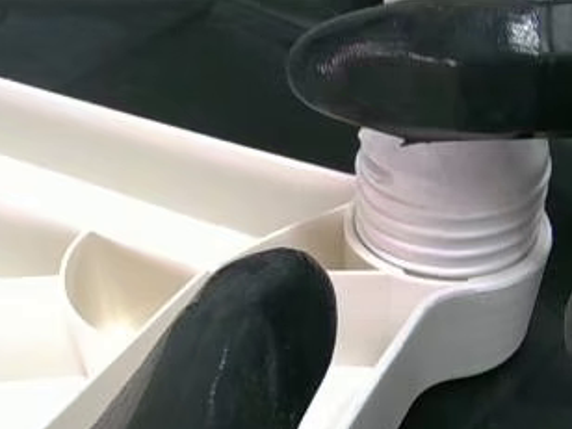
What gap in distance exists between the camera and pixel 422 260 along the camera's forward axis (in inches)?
6.73

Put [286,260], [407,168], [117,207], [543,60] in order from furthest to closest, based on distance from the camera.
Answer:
[117,207]
[407,168]
[543,60]
[286,260]

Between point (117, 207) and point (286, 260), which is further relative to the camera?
point (117, 207)

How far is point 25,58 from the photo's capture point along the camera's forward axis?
34.3 centimetres

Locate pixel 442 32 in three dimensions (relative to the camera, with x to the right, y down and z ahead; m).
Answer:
(0.027, -0.031, 0.129)

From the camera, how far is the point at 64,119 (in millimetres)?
222

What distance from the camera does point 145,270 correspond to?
194mm

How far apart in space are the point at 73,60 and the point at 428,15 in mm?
243

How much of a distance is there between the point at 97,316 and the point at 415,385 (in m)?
0.078

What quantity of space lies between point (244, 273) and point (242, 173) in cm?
11.4

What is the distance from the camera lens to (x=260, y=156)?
0.196m

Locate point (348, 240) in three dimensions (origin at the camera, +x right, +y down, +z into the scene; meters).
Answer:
(0.015, 0.006, 0.183)

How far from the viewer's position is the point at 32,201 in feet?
0.718

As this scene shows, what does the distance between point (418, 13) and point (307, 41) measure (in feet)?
0.085

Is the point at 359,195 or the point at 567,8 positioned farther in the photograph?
the point at 359,195

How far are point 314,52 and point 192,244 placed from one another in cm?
7.1

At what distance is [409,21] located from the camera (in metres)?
0.133

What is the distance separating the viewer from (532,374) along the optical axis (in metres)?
0.186

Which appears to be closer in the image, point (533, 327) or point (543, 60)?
point (543, 60)

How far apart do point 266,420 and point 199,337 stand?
10 millimetres

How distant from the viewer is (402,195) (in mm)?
168

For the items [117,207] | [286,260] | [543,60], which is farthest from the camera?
[117,207]

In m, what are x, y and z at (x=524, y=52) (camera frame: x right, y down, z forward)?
(0.040, -0.027, 0.125)
